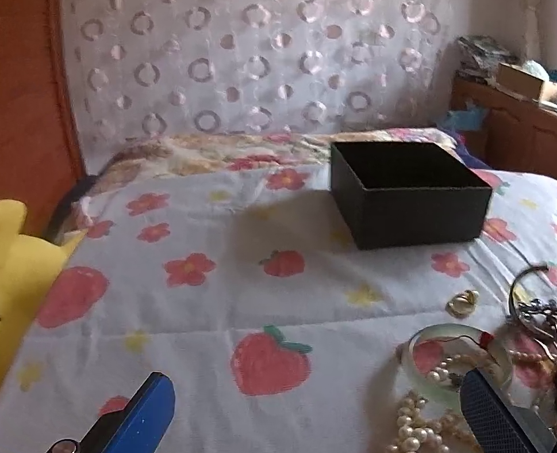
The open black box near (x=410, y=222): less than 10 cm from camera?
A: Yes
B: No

B

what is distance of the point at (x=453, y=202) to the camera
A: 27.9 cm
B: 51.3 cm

A

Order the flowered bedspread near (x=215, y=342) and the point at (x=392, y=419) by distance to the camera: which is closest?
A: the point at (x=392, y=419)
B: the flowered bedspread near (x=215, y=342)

A

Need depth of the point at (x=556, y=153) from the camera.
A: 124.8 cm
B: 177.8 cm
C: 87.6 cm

A

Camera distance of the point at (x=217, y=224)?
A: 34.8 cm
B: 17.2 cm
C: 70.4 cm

A

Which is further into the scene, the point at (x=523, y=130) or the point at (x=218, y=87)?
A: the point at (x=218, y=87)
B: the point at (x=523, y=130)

A

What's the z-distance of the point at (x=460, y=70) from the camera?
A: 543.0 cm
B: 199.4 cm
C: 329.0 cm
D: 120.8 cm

B

